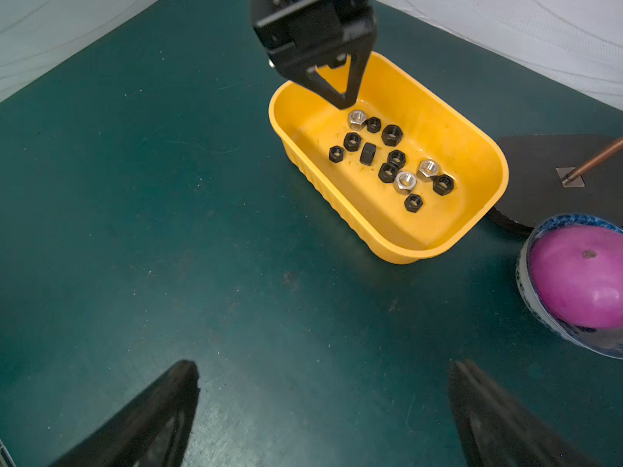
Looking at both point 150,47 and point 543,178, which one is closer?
point 543,178

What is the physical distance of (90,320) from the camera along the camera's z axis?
10.89 inches

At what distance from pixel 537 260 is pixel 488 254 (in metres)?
0.060

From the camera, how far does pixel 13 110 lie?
1.298 feet

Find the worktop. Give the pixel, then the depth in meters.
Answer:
(98, 202), 0.331 meters

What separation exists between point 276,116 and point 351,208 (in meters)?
0.134

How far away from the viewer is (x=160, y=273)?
0.294m

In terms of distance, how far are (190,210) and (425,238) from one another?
282mm

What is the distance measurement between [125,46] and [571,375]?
73.9 centimetres

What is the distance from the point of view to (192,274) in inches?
11.55

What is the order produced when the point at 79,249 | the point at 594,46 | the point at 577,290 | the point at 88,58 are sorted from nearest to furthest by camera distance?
the point at 577,290 → the point at 79,249 → the point at 594,46 → the point at 88,58

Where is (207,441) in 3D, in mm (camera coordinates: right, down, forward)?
(-91, 171, 235)

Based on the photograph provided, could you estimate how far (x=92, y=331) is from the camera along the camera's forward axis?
0.273 m

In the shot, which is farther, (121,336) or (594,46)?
(594,46)

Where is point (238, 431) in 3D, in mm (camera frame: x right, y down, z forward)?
(-65, 164, 237)

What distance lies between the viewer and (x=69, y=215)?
0.324 metres

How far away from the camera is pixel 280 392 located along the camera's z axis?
24.8cm

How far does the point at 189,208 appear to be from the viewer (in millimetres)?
326
